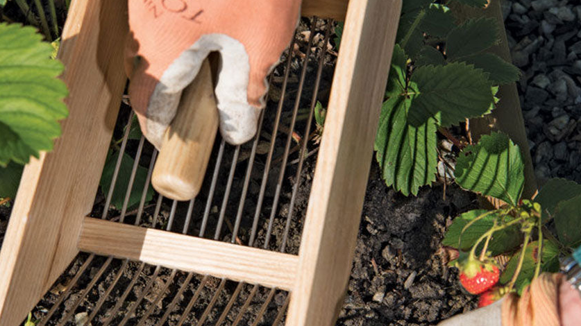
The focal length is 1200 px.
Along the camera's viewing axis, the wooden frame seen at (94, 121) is 0.662 meters out.
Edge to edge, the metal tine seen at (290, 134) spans 0.003 meters.
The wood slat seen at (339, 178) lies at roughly 0.615 meters from the camera.
